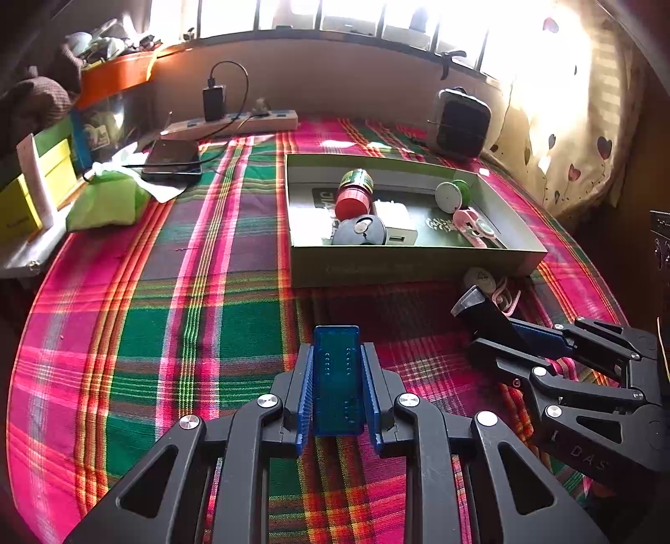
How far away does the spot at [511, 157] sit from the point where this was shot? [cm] That's 53.2 cm.
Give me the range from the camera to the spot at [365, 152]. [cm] The camera is 35.2 cm from the spot at [365, 152].
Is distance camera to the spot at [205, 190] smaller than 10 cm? No
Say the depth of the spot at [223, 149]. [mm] About 317 mm.
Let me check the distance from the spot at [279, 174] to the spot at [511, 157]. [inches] About 25.9 in apart.
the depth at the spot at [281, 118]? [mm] I'd say 376 mm.
